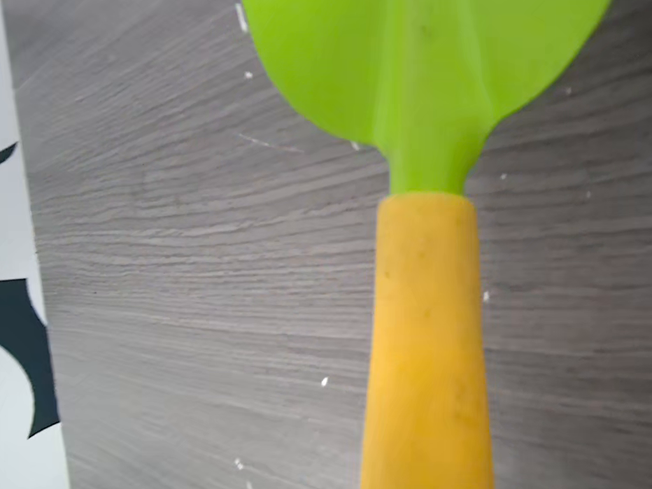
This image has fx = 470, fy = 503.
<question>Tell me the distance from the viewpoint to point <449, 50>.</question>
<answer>7.9 centimeters</answer>
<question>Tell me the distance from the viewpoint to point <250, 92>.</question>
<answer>17.3 centimeters</answer>
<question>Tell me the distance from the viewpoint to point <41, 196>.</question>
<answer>34.7 centimeters</answer>
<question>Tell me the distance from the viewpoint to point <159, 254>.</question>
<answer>23.3 centimeters</answer>
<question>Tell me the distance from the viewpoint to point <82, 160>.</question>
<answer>29.2 centimeters</answer>
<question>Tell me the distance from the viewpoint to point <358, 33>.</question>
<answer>8.9 centimeters</answer>
